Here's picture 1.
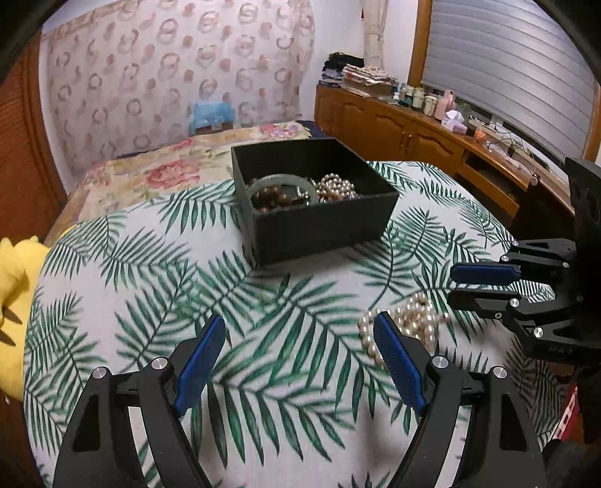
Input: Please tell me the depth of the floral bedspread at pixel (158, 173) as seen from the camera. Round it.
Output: 86 centimeters
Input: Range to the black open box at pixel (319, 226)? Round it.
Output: 18 centimeters
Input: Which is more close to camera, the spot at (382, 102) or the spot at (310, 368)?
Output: the spot at (310, 368)
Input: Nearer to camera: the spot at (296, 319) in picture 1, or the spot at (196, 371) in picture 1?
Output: the spot at (196, 371) in picture 1
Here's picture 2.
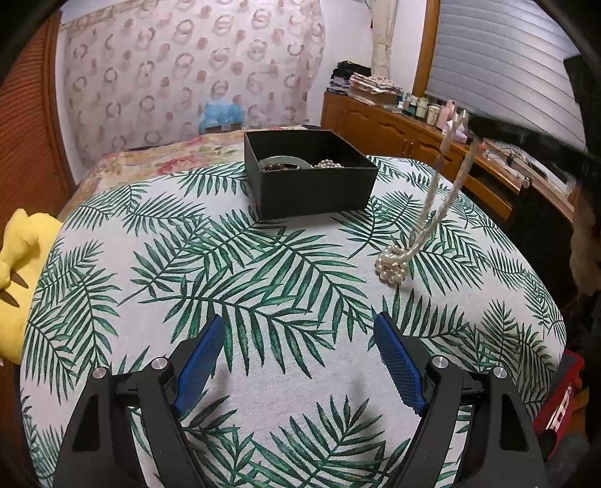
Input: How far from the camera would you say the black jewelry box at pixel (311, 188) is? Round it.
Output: 22 centimeters
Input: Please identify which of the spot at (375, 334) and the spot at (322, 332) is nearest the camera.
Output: the spot at (375, 334)
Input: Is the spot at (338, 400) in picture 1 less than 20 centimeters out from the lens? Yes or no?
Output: yes
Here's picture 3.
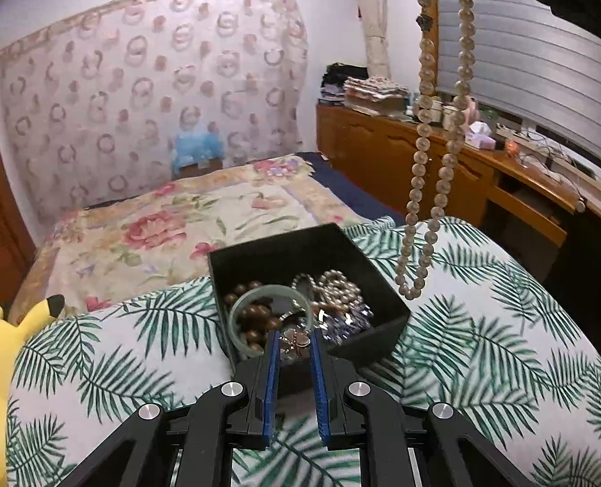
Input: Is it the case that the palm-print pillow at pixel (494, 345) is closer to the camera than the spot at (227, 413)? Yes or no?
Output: no
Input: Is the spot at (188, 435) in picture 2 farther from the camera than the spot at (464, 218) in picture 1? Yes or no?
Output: no
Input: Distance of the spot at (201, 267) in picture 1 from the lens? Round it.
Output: 19 centimeters
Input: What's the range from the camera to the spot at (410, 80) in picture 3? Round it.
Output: 158 centimeters
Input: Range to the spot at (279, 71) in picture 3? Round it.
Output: 173 centimeters
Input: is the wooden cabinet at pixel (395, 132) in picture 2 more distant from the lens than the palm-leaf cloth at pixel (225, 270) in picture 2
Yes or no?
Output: yes
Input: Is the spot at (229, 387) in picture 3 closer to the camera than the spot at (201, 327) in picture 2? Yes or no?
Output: yes
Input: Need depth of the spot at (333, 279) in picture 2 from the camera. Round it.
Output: 19 centimeters
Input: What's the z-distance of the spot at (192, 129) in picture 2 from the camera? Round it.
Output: 163 centimeters
